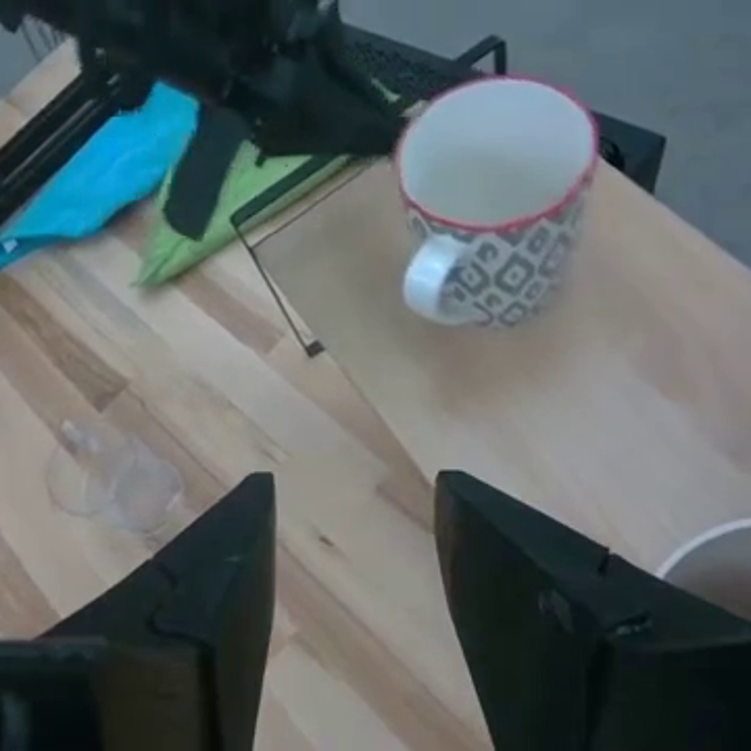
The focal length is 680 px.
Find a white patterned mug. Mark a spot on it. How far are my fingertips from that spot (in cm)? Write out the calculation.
Where the fingertips would meet: pixel (356, 496), depth ~ 10.9 cm
White patterned mug: pixel (499, 144), depth ~ 31.6 cm
Ahead = object depth - fingertip depth = 31.6 - 10.9 = 20.7 cm
Right of the fingertips ~ 8.7 cm
Down from the fingertips ~ -12.9 cm
Straight-line distance = sqrt(ahead**2 + right**2 + down**2) = sqrt(20.7**2 + 8.7**2 + (-12.9)**2) = 25.9 cm
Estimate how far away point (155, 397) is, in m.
0.60
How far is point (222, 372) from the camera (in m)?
0.59
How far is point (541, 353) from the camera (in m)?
0.36
